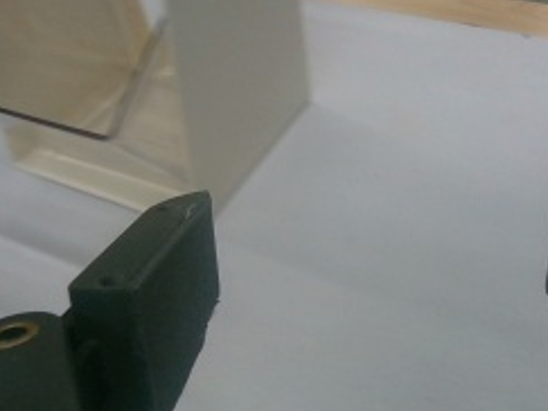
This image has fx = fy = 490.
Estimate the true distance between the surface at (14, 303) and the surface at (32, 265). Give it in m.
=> 0.023 metres
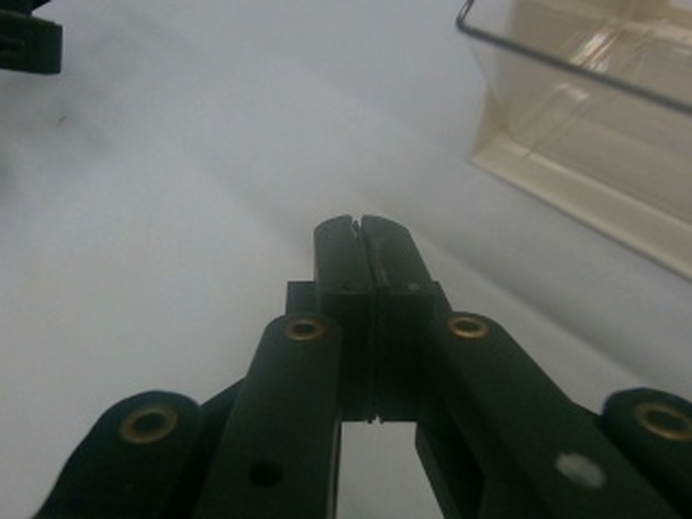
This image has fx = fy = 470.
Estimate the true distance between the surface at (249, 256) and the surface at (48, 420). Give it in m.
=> 0.096 metres
